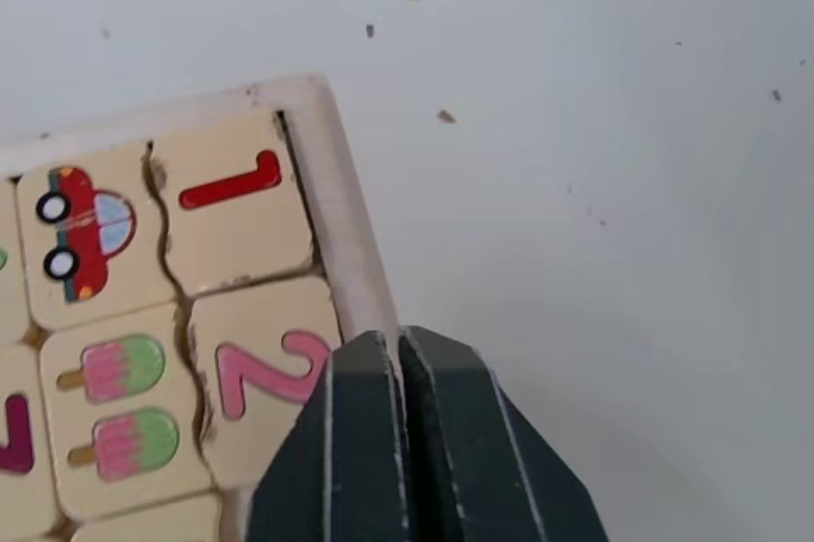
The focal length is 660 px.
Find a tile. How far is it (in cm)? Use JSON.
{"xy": [121, 397], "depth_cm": 12.1}
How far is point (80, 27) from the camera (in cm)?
14.7
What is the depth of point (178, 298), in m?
0.126
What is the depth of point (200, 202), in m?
0.130
